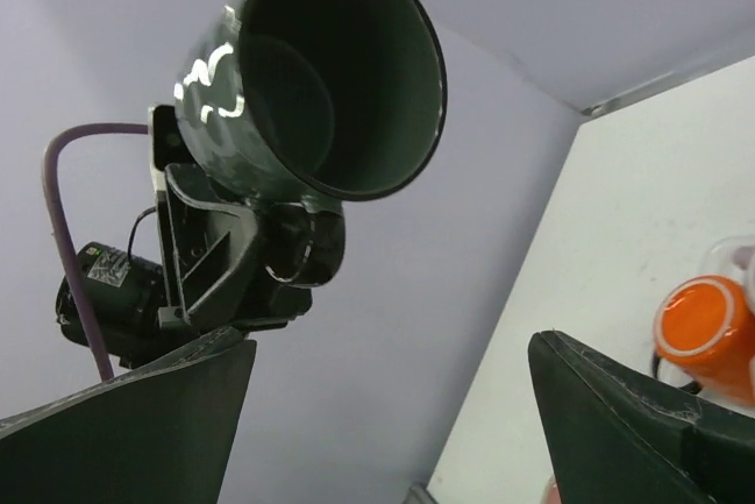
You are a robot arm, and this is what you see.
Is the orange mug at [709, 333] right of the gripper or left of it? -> Right!
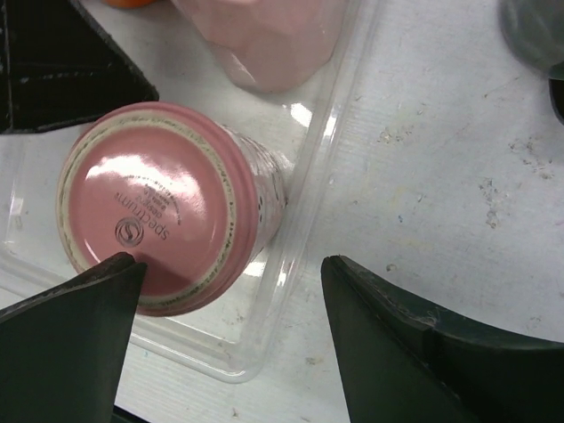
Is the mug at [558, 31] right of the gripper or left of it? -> Right!
